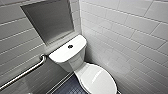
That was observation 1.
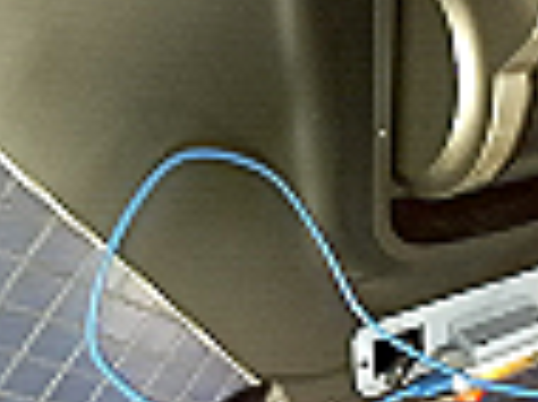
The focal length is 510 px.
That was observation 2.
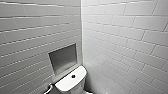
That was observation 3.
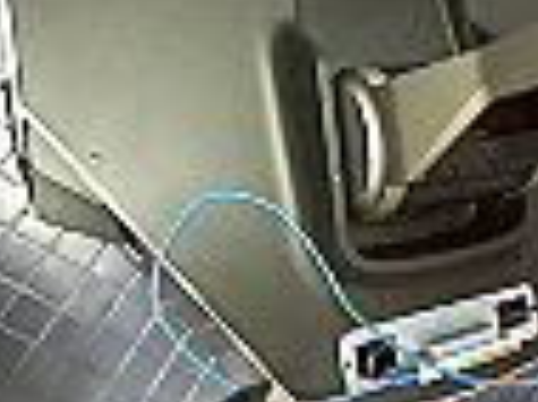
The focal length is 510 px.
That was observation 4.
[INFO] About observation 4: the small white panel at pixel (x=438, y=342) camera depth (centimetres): 43.3
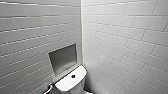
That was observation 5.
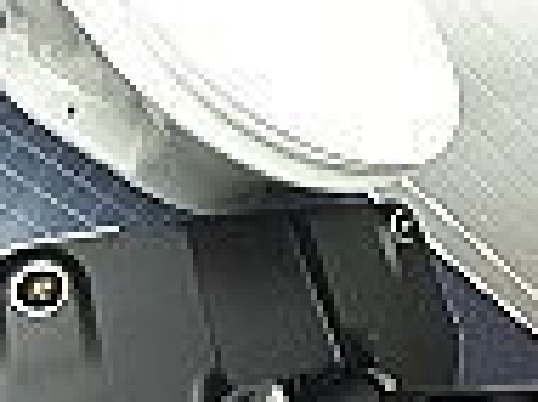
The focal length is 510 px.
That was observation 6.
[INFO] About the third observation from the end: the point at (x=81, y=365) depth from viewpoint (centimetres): 68.4
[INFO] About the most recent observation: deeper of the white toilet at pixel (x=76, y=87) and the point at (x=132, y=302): white toilet at pixel (x=76, y=87)
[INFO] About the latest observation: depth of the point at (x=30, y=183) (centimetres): 86.6
